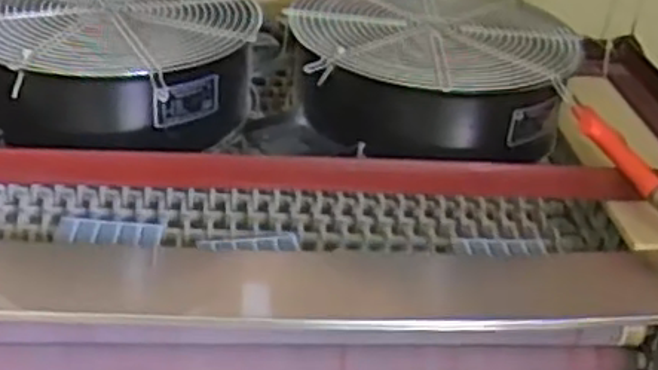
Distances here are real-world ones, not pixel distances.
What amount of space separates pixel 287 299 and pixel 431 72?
0.275 meters

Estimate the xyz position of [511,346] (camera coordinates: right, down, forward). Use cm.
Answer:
(16.8, 14.9, 78.4)

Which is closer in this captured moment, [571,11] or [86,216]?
[86,216]

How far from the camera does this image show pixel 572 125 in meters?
1.003

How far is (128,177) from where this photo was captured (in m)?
0.969

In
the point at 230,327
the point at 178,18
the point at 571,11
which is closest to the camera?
the point at 230,327

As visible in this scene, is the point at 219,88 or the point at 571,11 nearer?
the point at 219,88

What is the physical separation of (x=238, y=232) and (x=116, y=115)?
174mm

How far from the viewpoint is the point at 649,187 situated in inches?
33.92

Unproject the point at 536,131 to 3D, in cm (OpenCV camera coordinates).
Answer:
(21.5, -5.5, 89.4)

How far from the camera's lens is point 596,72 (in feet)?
3.900

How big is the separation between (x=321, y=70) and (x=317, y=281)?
21.8cm

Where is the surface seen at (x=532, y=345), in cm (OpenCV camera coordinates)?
(18.7, 14.7, 78.3)

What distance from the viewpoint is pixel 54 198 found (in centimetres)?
92.5

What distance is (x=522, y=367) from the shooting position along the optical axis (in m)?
0.790

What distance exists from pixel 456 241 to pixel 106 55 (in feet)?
1.323

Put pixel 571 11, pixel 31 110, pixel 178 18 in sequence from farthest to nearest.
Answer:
pixel 571 11 → pixel 178 18 → pixel 31 110

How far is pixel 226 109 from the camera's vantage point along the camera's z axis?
3.009 ft

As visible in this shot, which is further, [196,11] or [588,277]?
[196,11]

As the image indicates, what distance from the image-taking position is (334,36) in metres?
0.952

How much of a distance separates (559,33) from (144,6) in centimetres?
45.6

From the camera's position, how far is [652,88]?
1106mm

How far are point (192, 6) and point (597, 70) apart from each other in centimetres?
56.6
